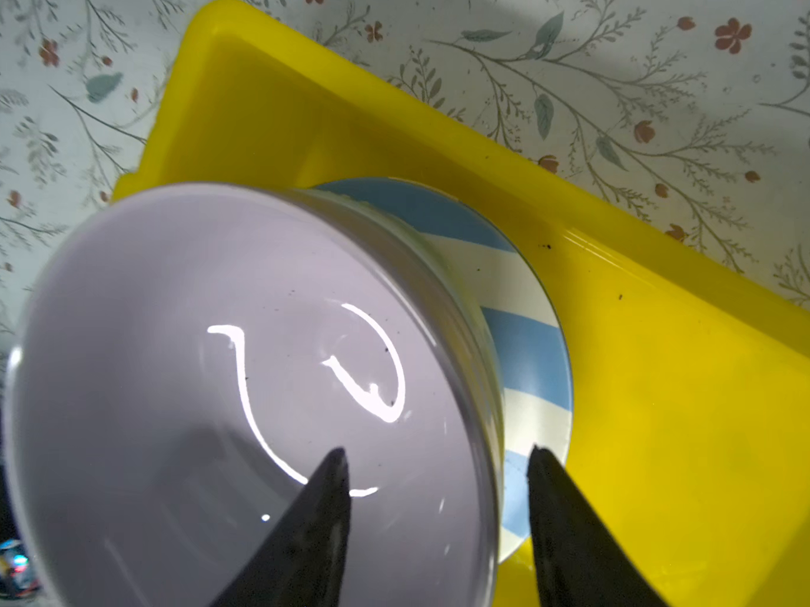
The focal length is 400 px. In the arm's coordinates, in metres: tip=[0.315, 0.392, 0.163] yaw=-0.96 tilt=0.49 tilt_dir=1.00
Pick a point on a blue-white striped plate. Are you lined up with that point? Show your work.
Blue-white striped plate: pixel (528, 353)
Going straight down, the gripper lands at: (486, 331)
Gap right in the image ≈ 0.024 m
Gap up in the image ≈ 0.001 m
Image right, in the arm's axes = (cos(yaw), sin(yaw)) = (cos(-0.96), sin(-0.96)) = (0.574, -0.819)
Image up, in the arm's axes = (-sin(yaw), cos(yaw)) = (0.819, 0.574)
Move = gap right × image right + gap up × image up = 0.024 × (0.574, -0.819) + 0.001 × (0.819, 0.574) = (0.015, -0.019) m
Target = tip + move = (0.315, 0.392) + (0.015, -0.019) = (0.330, 0.373) m
Distance to move = √(0.015² + (-0.019)²) = 0.024 m
Lined up (within 0.02 m)? 0.024 ≥ 0.02, so no
